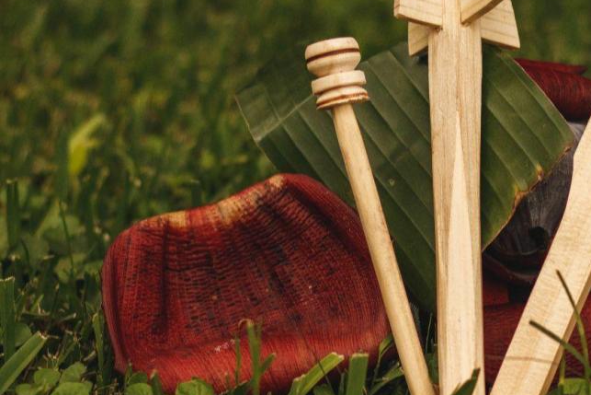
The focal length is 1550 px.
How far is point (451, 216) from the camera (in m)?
0.699
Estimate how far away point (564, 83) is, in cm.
78.2
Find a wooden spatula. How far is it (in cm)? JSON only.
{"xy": [587, 229], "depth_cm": 71.5}
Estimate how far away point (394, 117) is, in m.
0.777
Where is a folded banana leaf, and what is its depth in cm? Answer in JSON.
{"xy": [410, 143], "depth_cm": 77.0}
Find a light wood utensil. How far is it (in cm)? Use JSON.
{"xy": [453, 45], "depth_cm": 72.5}
